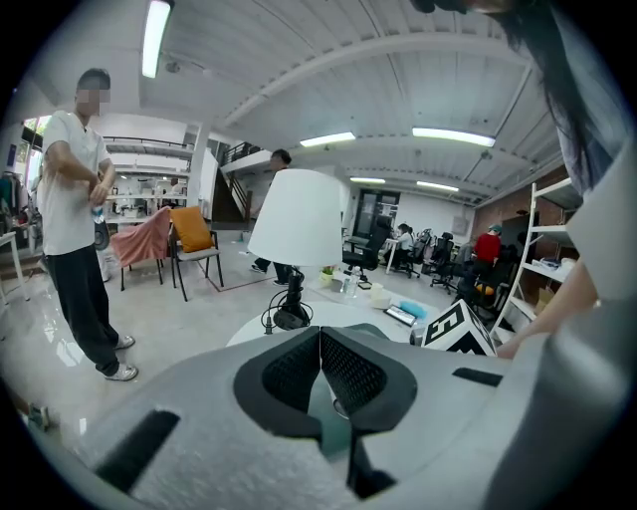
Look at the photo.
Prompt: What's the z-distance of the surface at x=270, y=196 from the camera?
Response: 0.3 meters

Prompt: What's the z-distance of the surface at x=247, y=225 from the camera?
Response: 5.3 meters

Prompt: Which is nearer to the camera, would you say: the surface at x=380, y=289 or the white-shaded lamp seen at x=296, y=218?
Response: the white-shaded lamp seen at x=296, y=218

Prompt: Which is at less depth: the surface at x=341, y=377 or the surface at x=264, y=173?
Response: the surface at x=341, y=377

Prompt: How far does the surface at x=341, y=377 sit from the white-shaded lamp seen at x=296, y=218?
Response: 0.2 meters

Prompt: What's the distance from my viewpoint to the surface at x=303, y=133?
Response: 3.0 meters

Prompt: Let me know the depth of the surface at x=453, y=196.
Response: 4.0 meters

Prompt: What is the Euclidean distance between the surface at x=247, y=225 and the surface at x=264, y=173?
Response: 2.0 meters

